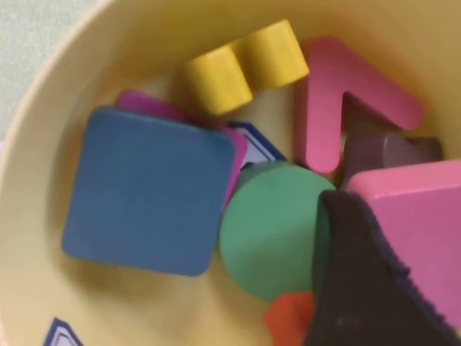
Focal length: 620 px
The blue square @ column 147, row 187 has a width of 31 mm.
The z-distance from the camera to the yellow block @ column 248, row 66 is 129 mm.
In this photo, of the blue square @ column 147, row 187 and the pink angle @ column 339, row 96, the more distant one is the pink angle.
